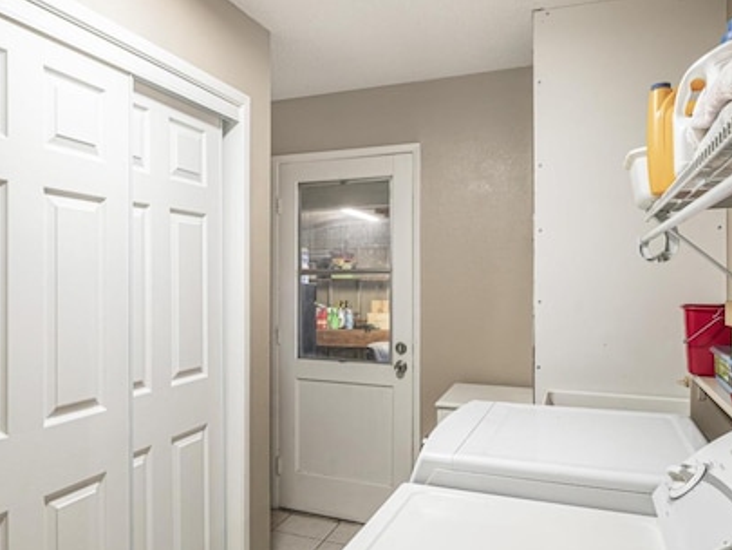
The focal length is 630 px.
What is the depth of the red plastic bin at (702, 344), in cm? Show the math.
Edge pixels: (705, 303), (710, 376)
True size ≈ 19.7 cm
Apparent size = √((710 − 705)² + (376 − 303)²) = 73 px
Distance from the camera = focal length × true size ÷ apparent size = 630 × 19.7 ÷ 73 = 170.0 cm
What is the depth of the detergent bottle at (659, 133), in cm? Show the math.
Edge pixels: (658, 83), (659, 197)
True size ≈ 25.7 cm
Apparent size = √((659 − 658)² + (197 − 83)²) = 114 px
Distance from the camera = focal length × true size ÷ apparent size = 630 × 25.7 ÷ 114 = 142.0 cm
